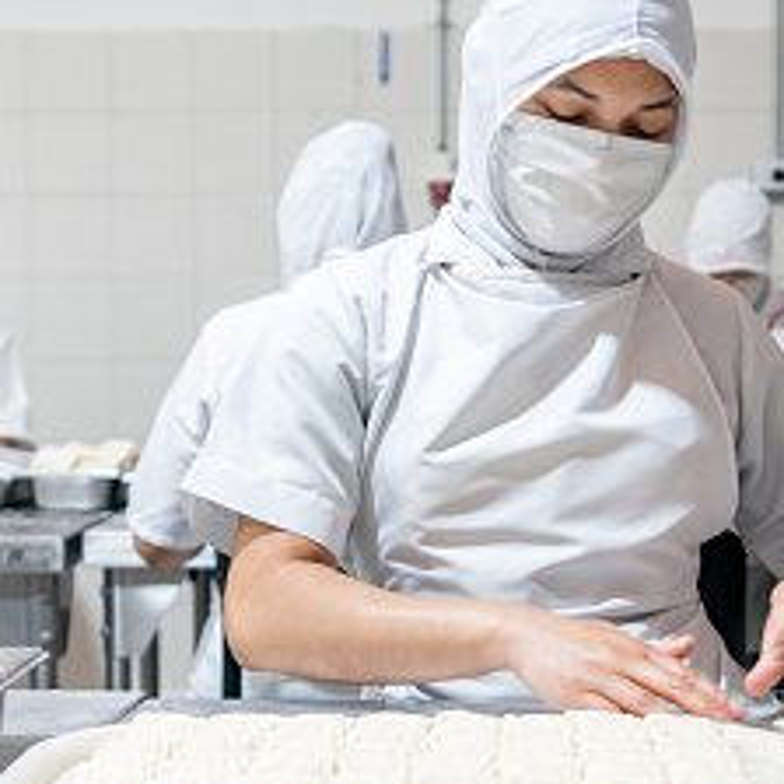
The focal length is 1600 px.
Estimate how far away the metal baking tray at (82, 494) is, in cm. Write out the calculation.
Edge pixels: (31, 491), (122, 491)
Physical span ≈ 19.8 cm
Span in pixels = 122 - 31 = 91 px
Depth = focal length * physical span / span in pixels = 1600 * 19.8 / 91 = 348.1 cm
